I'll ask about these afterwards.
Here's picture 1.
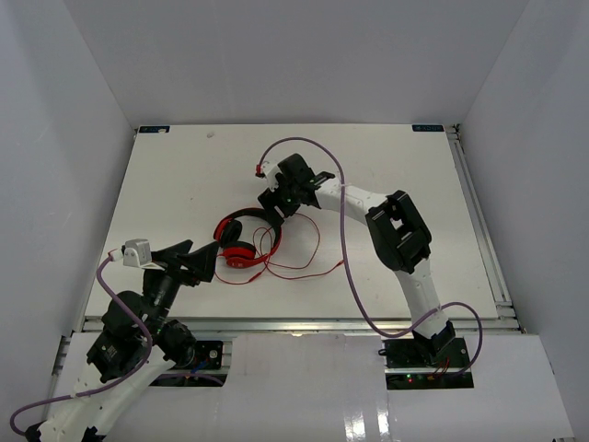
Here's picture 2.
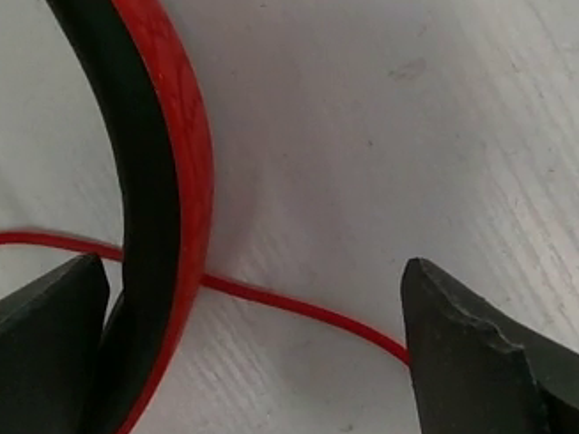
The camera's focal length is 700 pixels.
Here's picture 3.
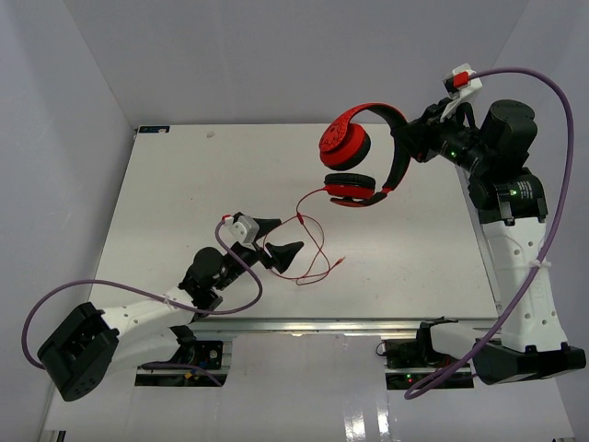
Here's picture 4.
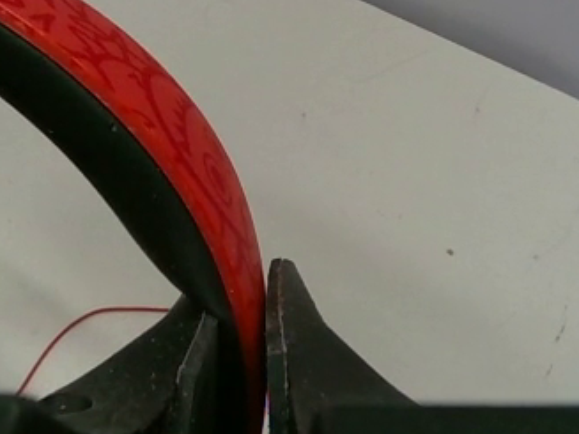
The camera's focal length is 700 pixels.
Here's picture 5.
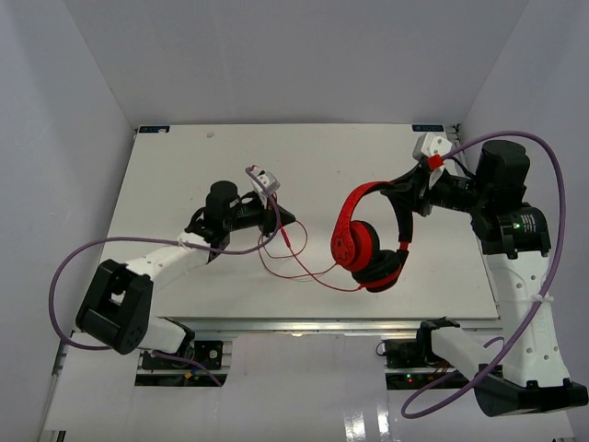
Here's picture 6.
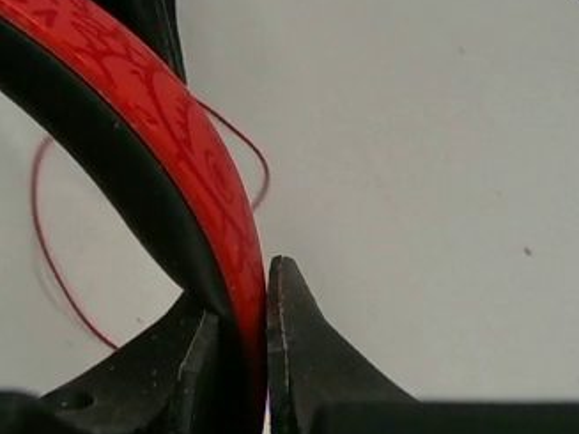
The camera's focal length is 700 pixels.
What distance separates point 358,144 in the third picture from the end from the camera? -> Approx. 689 mm.
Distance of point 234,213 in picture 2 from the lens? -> Approx. 170 mm.
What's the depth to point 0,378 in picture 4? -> Approx. 603 mm.
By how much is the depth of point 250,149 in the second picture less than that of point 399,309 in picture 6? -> 389 mm.
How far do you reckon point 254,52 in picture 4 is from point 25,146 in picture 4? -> Approx. 266 mm.
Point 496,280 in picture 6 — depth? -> Approx. 583 mm.
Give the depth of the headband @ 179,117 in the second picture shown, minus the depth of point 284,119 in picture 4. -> -584 mm.
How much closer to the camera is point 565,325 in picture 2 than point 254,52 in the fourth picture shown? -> 599 mm.
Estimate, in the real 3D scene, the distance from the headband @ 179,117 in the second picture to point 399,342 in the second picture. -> Approx. 80 mm.
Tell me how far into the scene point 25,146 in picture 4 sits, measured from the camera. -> Approx. 729 mm.
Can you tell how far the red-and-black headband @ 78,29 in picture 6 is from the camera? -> Approx. 104 mm.
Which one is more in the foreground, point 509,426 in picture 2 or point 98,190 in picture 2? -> Point 509,426 in picture 2.
